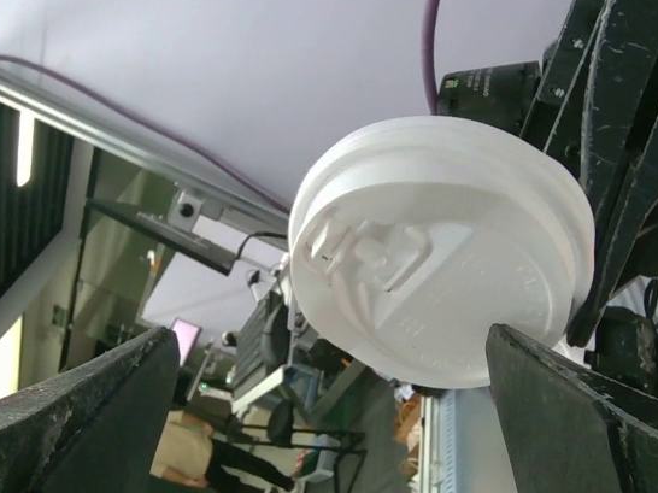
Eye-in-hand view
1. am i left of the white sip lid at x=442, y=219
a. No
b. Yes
b
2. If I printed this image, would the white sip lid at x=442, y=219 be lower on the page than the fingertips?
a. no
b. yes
a
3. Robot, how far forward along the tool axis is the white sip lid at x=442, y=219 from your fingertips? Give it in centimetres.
1.0 centimetres
